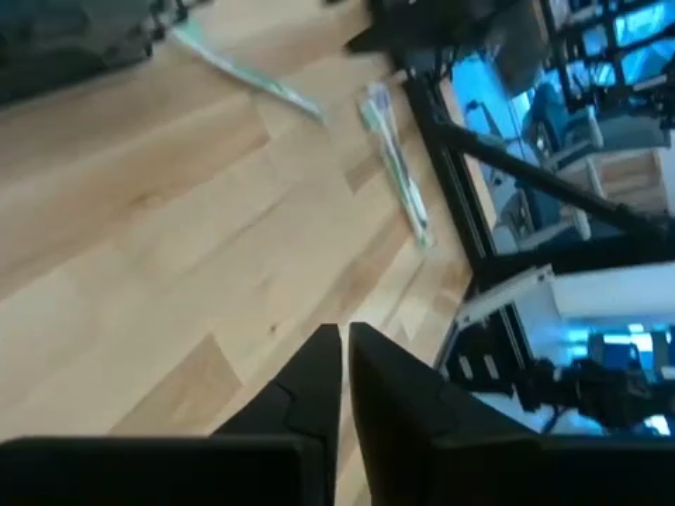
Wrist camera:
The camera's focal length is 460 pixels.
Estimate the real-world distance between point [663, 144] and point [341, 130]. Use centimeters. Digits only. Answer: 303.0
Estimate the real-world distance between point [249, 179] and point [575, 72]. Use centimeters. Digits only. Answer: 254.7
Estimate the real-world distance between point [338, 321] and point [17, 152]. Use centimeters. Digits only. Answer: 27.6
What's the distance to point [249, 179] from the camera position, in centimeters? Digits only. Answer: 34.9
